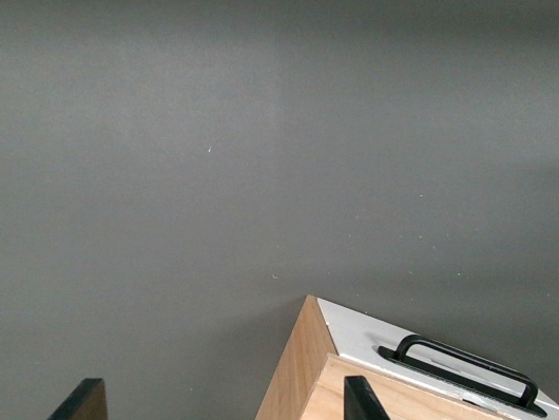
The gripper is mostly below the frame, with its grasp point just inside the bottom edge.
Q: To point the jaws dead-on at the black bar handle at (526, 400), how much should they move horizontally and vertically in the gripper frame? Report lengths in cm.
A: right by 31.2 cm; down by 12.8 cm
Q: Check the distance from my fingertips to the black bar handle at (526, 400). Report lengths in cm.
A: 43.2 cm
